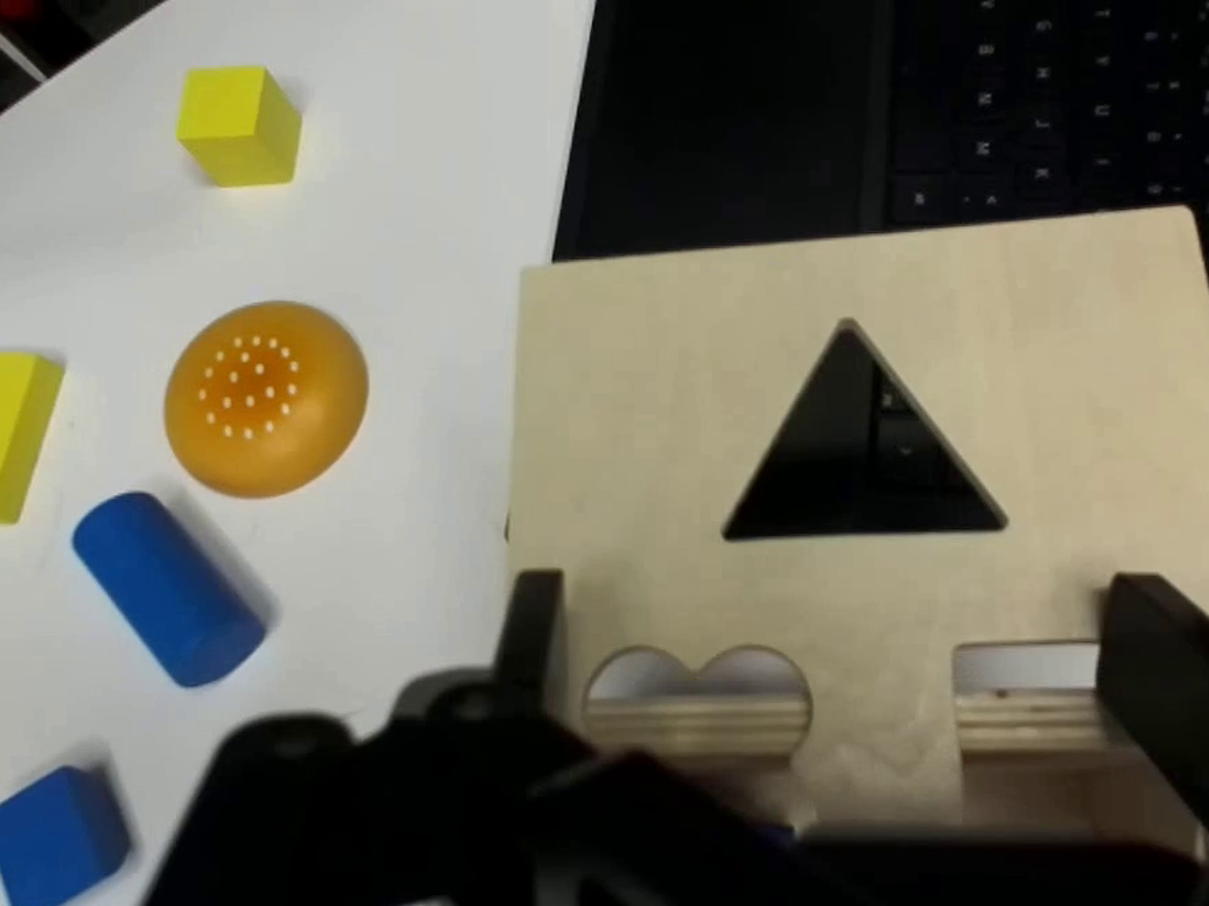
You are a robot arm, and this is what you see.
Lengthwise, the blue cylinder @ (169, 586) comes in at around 7cm.
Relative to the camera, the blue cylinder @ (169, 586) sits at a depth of 30cm.
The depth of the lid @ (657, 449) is 18cm.
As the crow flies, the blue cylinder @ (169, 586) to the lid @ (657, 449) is 19cm.
